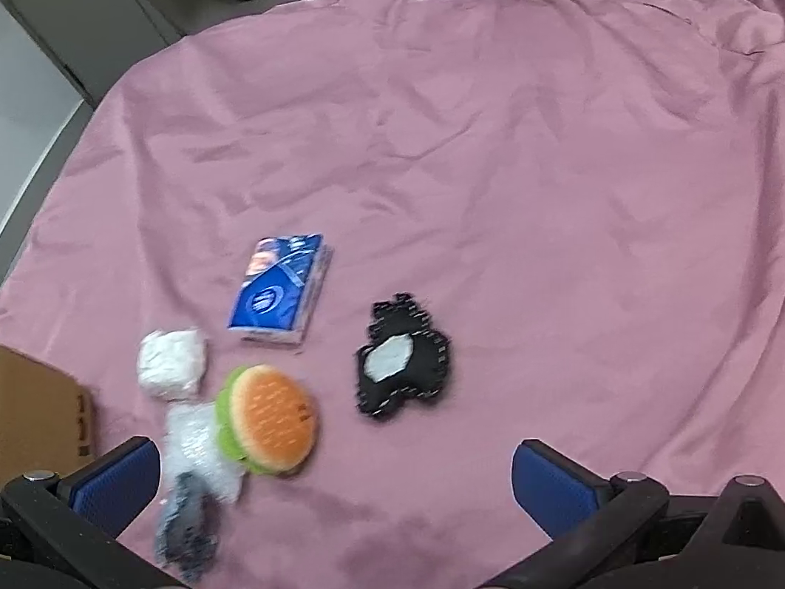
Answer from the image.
Input: Would the burger-shaped plush near <266, 414> have a bigger row number than the blue tissue pack near <282, 277> in an image array where row 0 is the top?
Output: Yes
Input: If the photo were rotated 180 degrees, which side would the pink bed cover near <644, 206> end up on, right or left?
Output: Left
